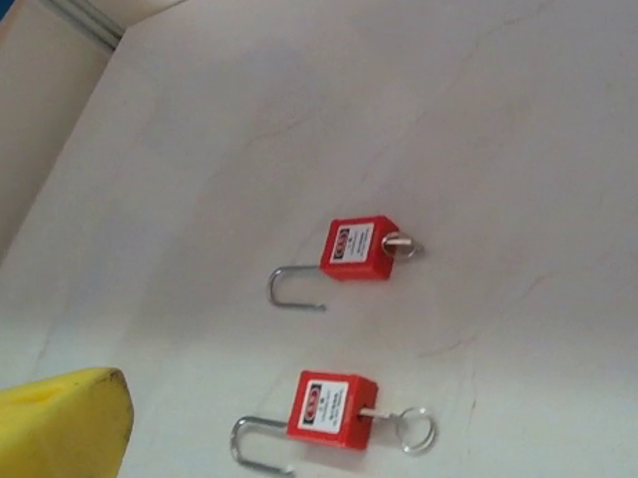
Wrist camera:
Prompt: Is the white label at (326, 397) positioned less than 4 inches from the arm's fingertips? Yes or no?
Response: No

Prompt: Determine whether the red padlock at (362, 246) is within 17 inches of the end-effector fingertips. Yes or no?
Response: Yes

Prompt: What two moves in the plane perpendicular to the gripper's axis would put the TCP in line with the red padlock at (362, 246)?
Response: Left by 0.9 inches; down by 4.3 inches

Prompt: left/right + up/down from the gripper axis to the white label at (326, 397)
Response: Left by 1.6 inches; down by 6.6 inches

